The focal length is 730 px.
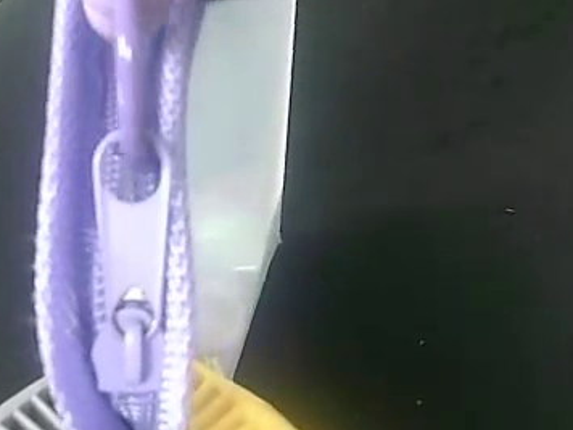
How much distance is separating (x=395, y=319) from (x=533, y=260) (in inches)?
2.02

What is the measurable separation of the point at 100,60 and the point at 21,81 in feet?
1.211

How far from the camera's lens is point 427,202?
0.976 ft

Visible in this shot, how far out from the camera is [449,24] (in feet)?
1.140

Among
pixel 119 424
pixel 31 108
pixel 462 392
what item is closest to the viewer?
pixel 119 424

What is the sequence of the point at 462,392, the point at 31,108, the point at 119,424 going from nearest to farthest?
the point at 119,424 < the point at 462,392 < the point at 31,108

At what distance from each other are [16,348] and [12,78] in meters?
0.198

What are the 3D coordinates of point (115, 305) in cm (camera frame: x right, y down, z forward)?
(-2.5, 1.3, 10.5)

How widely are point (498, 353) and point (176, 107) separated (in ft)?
0.597

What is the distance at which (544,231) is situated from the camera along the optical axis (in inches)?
10.81

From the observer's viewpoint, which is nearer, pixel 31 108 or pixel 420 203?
pixel 420 203

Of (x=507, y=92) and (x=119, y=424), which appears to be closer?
(x=119, y=424)

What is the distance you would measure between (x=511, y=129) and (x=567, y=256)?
0.061 metres

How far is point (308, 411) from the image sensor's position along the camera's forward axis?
0.262m

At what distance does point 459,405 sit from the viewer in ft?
0.818

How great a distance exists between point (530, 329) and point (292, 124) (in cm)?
14.2

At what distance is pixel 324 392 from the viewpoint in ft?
0.870

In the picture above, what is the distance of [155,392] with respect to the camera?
0.106 metres

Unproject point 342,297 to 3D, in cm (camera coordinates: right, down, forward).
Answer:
(2.1, 3.2, 28.5)

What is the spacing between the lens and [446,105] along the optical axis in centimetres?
32.2

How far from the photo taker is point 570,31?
319mm

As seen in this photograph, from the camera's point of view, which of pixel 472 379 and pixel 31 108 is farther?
pixel 31 108

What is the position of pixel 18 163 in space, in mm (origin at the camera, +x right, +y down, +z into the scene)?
(-151, -30, 402)
